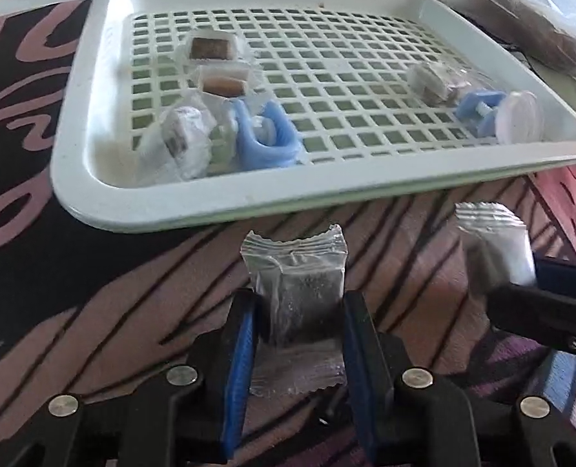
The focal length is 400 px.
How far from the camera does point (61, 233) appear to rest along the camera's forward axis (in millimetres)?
147

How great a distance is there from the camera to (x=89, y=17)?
20.2 centimetres

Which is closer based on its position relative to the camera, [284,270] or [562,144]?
[284,270]

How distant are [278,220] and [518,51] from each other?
392mm

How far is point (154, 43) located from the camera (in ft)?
0.763

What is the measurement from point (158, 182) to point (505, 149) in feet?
0.515

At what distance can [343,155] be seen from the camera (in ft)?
0.608

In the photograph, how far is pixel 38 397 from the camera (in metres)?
0.107

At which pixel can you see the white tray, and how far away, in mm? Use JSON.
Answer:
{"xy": [228, 210], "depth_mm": 124}

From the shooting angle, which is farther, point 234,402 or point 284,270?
point 284,270

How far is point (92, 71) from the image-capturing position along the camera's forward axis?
0.161 metres

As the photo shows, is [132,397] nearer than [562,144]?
Yes

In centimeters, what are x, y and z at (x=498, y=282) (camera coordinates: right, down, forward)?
(8.0, 2.0, 13.6)

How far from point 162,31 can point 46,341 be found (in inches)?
8.76

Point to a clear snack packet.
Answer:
[296,282]

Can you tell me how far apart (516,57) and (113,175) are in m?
0.422

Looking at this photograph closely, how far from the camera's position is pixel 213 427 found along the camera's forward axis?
71mm

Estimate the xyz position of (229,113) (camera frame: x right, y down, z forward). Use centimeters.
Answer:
(-2.5, -5.0, 15.9)

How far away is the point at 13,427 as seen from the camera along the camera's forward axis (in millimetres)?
97
